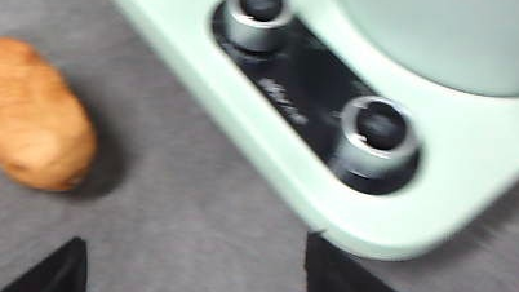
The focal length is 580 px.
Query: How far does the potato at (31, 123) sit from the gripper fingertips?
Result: roughly 184 mm
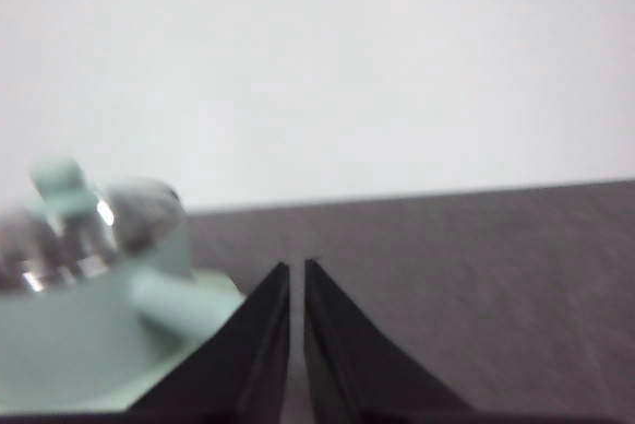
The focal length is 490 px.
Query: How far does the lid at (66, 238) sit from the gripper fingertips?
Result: roughly 241 mm
